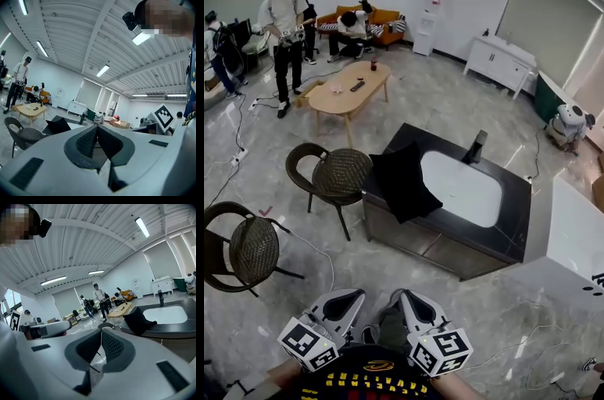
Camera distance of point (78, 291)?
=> 15.1 feet
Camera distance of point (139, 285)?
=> 9.8 feet
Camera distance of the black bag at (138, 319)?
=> 1.5 feet
